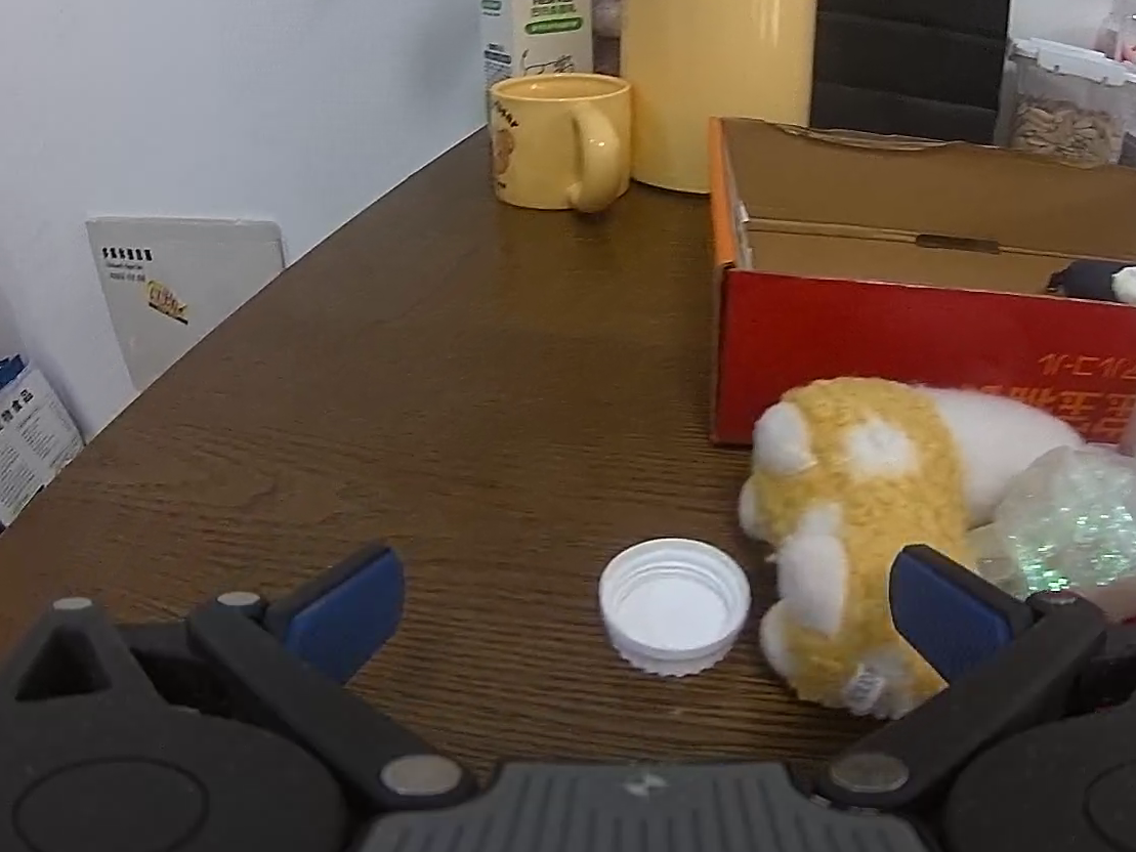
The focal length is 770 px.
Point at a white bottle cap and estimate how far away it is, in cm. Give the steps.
Location: (673, 601)
Edge pixels: (600, 607), (747, 607)
Apparent span = 747 - 600 = 147 px
Actual span ~ 4.0 cm
Depth = focal length * actual span / apparent span = 770 * 4.0 / 147 = 21.0 cm
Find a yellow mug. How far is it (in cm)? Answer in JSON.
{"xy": [559, 130], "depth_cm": 46.0}
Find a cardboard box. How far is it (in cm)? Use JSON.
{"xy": [900, 259], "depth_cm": 43.8}
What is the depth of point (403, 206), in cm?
50.5
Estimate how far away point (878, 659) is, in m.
0.157
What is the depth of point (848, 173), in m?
0.442
